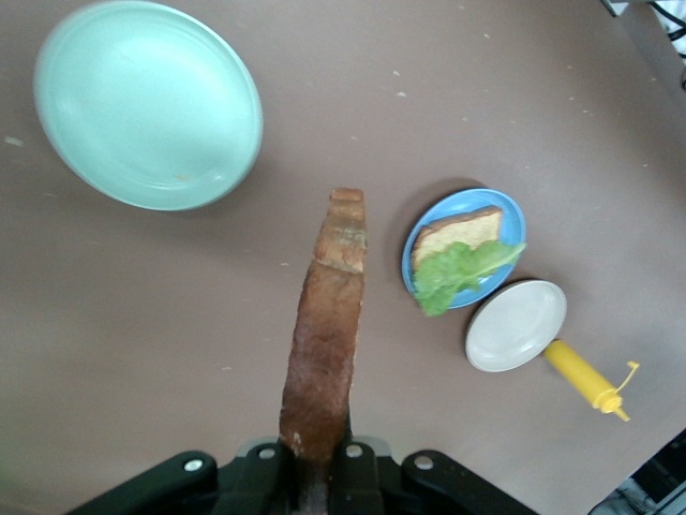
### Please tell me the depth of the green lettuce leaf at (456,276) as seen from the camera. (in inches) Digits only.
23.9

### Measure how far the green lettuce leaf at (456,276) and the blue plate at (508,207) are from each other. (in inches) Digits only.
5.0

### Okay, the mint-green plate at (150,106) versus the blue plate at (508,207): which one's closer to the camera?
mint-green plate

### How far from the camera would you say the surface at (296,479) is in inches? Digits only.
4.6

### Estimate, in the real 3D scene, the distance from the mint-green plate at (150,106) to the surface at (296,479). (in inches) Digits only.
16.5

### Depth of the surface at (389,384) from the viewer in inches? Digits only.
29.7

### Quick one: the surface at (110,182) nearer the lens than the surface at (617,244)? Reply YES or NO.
YES

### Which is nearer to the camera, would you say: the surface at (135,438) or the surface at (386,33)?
surface at (386,33)

